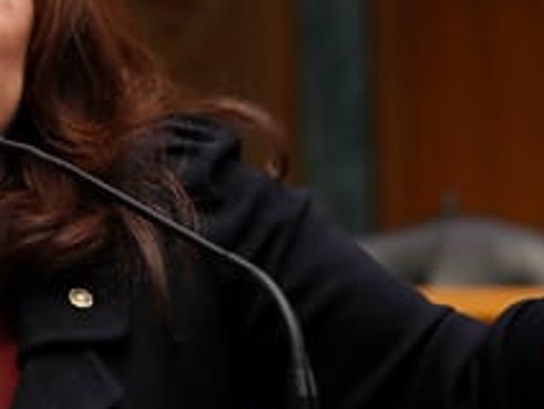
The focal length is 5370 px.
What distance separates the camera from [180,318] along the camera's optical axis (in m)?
4.27

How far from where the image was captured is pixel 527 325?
3.95 m

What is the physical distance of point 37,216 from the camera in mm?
4296

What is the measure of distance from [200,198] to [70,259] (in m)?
0.16

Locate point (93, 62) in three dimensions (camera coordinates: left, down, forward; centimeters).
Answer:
(15, -12, 449)

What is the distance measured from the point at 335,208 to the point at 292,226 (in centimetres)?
926

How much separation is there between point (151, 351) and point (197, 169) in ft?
0.69

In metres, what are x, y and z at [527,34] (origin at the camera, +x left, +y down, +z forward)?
(-0.64, -0.42, 13.41)

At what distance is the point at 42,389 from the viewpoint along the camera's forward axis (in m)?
4.11

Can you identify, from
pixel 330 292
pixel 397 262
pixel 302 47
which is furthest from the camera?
pixel 302 47

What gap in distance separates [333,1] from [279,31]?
0.16 meters

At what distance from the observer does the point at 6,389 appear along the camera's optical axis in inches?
165

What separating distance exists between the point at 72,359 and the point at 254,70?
31.4ft

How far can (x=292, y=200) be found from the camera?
440 centimetres

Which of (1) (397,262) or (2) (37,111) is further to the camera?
(1) (397,262)

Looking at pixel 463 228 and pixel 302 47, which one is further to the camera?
pixel 302 47

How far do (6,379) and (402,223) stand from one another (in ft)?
31.2

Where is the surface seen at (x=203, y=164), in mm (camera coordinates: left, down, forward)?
(56, -32, 4390)

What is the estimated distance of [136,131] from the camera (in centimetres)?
445

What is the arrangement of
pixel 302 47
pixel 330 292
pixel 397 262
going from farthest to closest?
1. pixel 302 47
2. pixel 397 262
3. pixel 330 292

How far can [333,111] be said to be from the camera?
13.7m

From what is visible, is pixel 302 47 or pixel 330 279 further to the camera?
pixel 302 47

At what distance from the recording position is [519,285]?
6.87 metres
